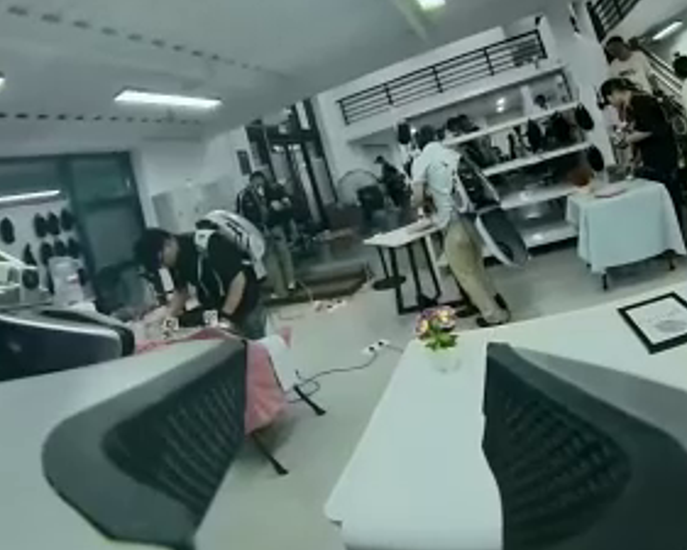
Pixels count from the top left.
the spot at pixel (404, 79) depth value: 4.13m
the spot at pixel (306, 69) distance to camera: 4.09m
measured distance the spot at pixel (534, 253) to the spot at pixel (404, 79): 2.64m
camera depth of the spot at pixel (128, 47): 2.45m
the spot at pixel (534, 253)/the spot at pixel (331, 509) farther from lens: The spot at pixel (534, 253)
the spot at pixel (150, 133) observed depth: 4.58m
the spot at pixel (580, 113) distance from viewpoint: 2.93m
